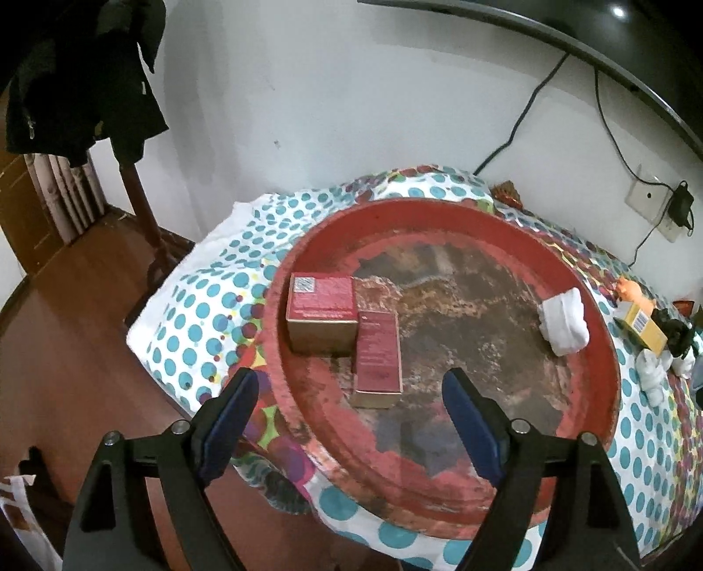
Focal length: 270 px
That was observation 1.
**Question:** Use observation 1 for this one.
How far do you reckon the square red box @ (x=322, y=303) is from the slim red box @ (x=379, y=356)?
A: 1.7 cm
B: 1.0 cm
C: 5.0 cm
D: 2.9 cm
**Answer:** C

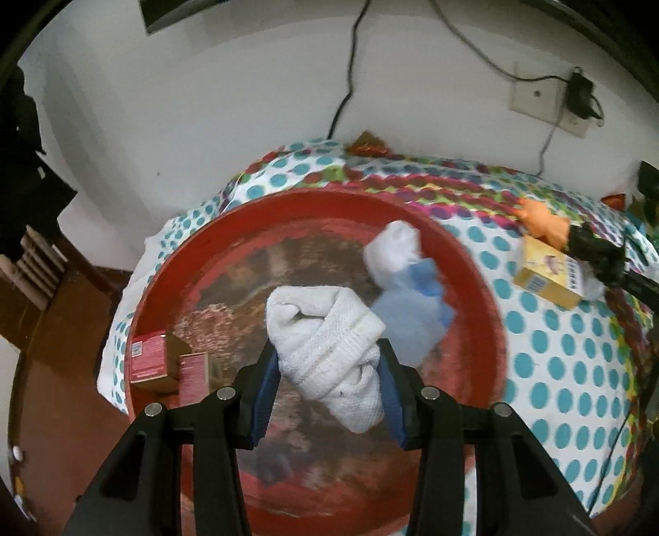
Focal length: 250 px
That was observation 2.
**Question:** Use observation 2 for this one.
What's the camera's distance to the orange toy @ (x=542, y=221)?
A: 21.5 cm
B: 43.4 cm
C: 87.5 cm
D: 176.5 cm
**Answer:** A

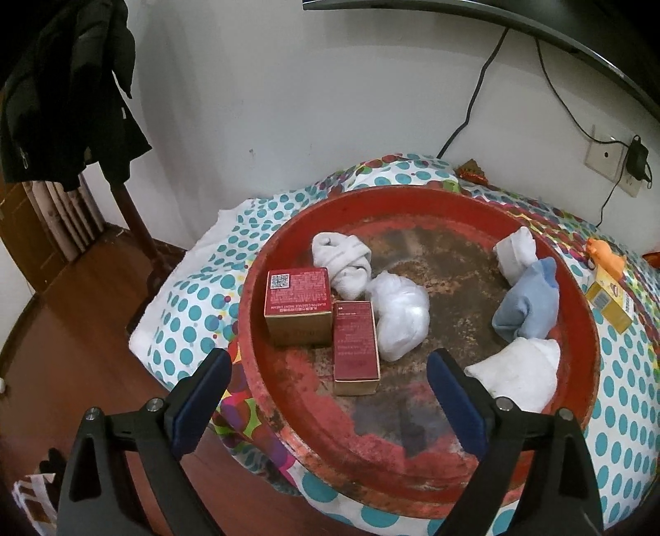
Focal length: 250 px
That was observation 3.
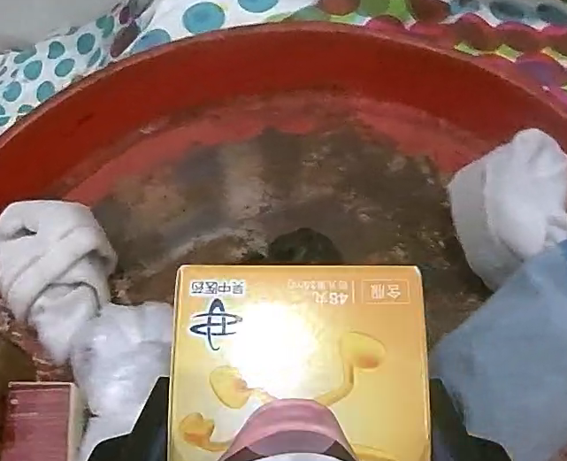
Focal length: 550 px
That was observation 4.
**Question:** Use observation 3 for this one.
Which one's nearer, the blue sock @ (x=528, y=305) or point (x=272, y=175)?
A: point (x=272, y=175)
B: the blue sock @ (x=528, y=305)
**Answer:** B

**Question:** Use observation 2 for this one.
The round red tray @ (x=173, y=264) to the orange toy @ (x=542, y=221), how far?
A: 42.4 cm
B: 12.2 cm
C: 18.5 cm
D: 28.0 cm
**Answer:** A

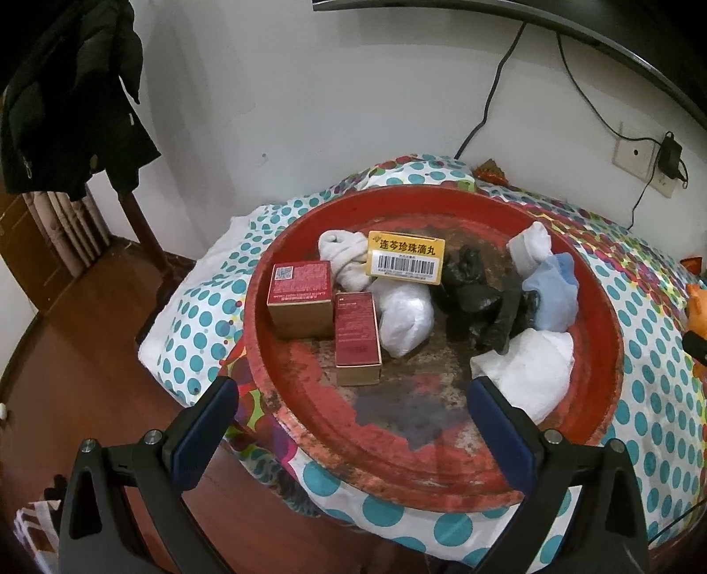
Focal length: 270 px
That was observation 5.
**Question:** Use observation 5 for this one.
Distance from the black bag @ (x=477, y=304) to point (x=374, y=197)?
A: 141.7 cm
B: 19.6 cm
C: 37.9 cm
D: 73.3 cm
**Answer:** B

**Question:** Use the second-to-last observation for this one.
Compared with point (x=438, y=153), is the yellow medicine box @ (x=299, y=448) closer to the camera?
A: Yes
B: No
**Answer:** A

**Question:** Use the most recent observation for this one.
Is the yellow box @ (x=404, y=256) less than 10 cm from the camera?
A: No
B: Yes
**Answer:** A

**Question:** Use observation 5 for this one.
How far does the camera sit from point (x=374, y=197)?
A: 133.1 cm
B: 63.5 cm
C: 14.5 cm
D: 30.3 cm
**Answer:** D

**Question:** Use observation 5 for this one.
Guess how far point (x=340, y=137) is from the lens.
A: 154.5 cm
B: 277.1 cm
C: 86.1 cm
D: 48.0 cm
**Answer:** D

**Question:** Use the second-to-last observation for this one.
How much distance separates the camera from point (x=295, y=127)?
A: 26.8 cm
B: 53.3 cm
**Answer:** A

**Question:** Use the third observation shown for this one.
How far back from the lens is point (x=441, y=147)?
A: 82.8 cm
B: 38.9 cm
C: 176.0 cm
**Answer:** B

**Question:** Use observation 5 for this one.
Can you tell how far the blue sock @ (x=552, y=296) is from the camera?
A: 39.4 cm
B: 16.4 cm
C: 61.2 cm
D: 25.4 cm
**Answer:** B

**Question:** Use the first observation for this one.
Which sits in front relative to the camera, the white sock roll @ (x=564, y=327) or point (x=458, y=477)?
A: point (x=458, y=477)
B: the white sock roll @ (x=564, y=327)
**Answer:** A

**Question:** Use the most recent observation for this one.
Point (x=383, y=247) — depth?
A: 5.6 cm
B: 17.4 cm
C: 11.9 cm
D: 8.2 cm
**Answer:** B

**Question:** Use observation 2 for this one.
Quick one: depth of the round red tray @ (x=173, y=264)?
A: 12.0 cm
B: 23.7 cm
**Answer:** B

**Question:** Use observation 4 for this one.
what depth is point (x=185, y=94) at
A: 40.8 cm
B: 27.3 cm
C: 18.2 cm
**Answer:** B

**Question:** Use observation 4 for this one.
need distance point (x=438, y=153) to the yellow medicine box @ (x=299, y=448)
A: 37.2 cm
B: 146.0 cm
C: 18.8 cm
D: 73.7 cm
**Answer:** C

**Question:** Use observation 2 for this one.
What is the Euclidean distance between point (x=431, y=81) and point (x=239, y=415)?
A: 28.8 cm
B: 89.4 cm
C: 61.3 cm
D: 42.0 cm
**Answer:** D

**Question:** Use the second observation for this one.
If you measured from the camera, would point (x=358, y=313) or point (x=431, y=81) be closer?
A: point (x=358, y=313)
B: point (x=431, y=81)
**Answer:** A

